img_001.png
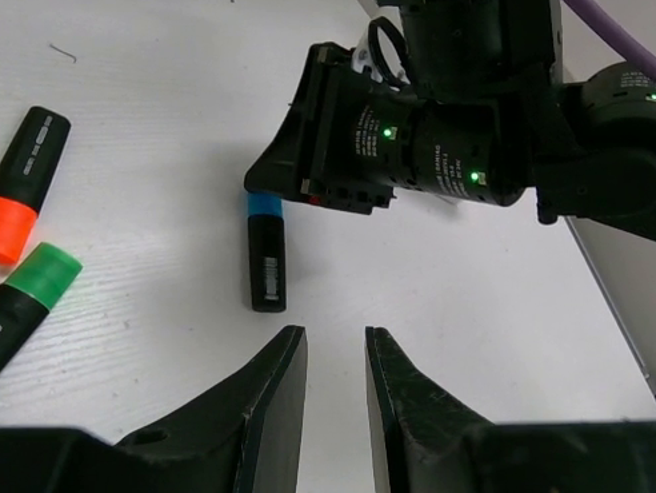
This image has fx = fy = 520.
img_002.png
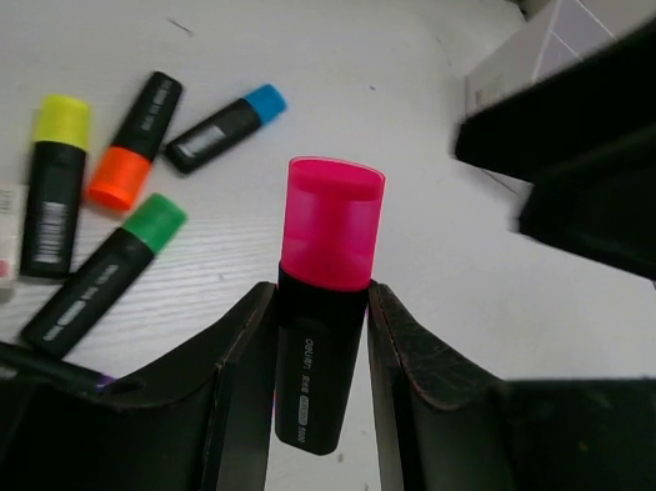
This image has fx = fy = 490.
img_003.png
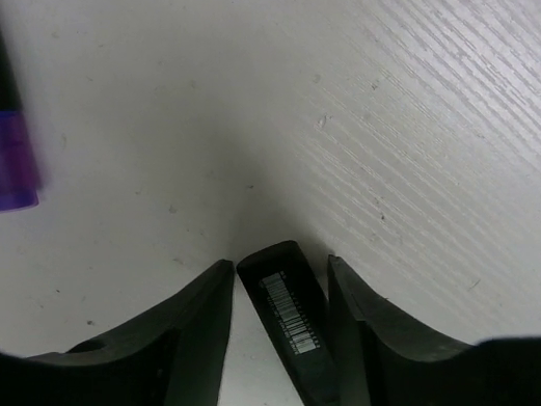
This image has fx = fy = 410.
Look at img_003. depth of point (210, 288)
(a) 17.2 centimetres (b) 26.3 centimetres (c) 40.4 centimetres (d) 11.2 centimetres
d
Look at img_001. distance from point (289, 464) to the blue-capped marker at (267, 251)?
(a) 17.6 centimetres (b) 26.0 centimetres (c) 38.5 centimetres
b
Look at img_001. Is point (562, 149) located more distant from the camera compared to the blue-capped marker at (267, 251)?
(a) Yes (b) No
b
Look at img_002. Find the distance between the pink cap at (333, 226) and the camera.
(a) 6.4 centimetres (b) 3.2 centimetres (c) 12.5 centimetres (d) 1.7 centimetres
c
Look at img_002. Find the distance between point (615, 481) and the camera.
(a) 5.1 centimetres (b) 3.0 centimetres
b
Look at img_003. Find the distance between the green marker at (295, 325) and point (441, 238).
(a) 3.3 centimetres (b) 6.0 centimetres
b
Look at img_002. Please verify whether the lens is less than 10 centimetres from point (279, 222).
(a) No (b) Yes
a
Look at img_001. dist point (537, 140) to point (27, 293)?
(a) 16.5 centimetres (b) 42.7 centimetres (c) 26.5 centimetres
c
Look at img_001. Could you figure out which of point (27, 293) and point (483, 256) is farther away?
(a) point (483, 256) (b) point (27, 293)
a
